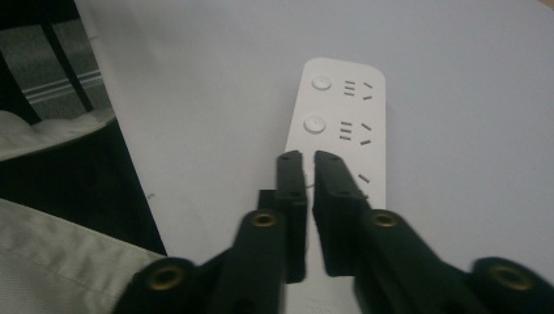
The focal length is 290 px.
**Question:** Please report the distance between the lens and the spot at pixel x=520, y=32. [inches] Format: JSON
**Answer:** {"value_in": 13.0}

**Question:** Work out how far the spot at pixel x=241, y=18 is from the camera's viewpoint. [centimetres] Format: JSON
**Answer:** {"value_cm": 31.5}

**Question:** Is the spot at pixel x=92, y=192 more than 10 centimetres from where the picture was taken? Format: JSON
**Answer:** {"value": true}

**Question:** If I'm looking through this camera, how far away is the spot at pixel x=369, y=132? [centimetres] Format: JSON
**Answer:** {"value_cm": 20.0}

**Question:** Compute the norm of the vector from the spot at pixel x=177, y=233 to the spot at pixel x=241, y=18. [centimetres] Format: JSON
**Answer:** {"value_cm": 24.2}

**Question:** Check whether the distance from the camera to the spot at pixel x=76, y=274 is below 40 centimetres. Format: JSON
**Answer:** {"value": true}

